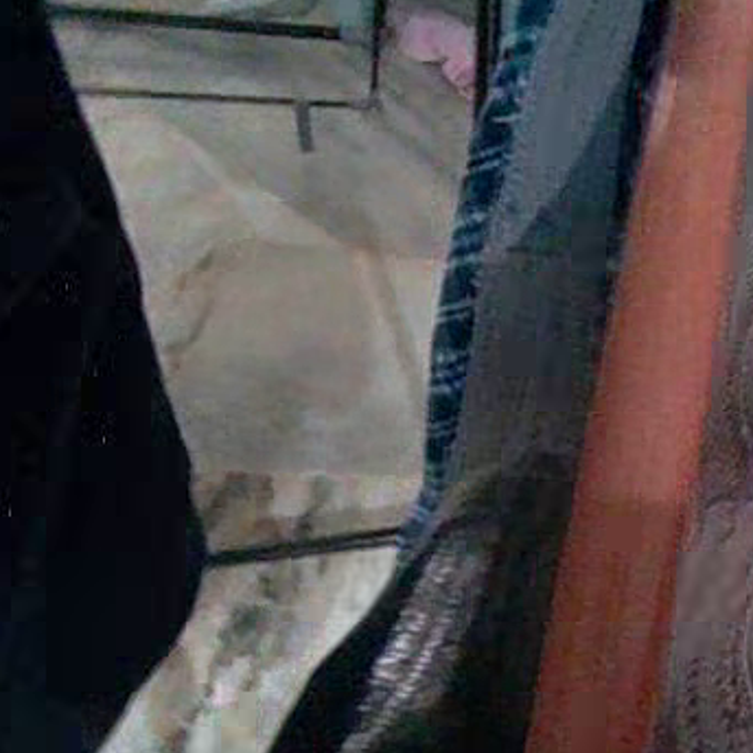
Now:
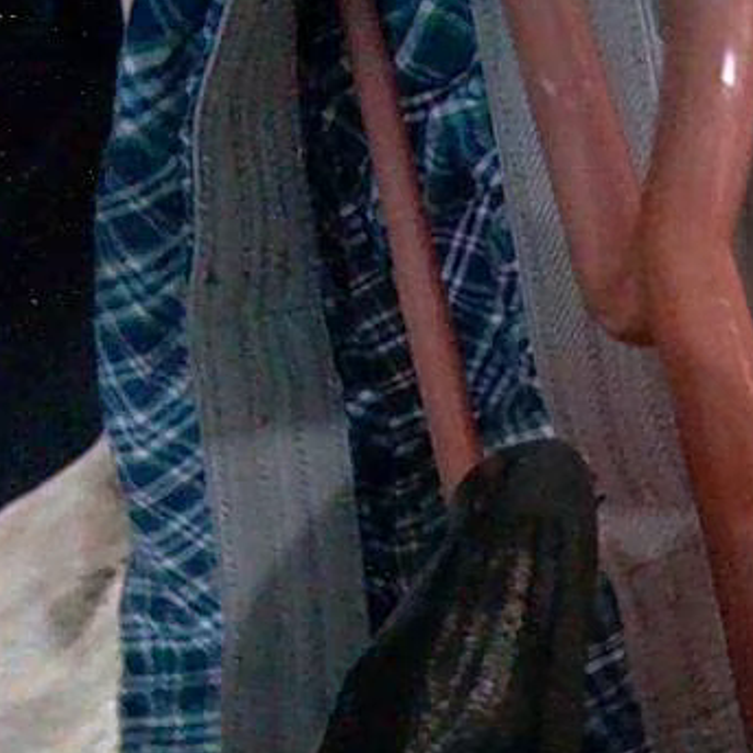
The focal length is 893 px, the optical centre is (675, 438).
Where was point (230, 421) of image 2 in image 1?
moved
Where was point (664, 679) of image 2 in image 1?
moved
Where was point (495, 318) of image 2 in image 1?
hidden
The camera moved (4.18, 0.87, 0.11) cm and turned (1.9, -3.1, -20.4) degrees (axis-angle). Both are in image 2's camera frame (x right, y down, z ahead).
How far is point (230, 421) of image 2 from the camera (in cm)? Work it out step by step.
Match in image 1: it moved, so can't triangulate
Depth ≈ 16.2 cm
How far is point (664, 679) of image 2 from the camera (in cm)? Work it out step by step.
Match in image 1: it moved, so can't triangulate
Depth ≈ 11.2 cm
